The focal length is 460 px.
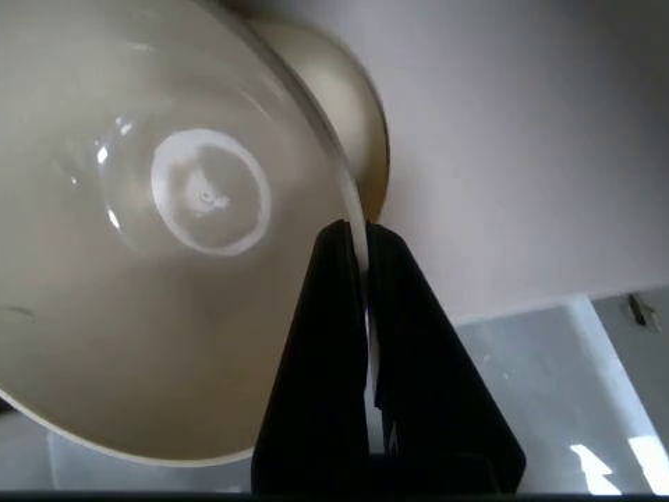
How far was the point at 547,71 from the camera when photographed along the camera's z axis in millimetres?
213

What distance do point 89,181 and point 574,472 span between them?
0.646 m

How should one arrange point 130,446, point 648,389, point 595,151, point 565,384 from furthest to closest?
point 565,384 → point 648,389 → point 595,151 → point 130,446

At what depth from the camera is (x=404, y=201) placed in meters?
0.227

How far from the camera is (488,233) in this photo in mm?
221

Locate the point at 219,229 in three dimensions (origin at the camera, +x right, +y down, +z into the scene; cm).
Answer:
(-4.9, -0.9, 19.3)

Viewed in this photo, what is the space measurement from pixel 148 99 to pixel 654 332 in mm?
411

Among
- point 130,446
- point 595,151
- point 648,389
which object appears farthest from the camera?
point 648,389

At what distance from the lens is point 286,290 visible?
0.568 feet

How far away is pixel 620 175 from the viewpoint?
0.208m

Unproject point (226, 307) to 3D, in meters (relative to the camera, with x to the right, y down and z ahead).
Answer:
(-0.045, 0.023, 0.188)

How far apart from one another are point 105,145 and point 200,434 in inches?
4.63

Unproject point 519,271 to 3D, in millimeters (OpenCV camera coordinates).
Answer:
(88, 10, 218)

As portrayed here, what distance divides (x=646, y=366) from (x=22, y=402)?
47.9 centimetres

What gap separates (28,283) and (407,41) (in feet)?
0.661

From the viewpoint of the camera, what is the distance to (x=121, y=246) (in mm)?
194

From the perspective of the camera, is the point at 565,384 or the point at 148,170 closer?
the point at 148,170

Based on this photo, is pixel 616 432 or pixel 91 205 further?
pixel 616 432

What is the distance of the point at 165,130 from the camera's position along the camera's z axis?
0.597 feet

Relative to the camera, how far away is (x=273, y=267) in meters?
0.181

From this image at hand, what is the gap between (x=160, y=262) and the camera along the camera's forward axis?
19.6cm

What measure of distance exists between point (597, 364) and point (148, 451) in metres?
0.576

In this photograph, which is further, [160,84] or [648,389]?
[648,389]
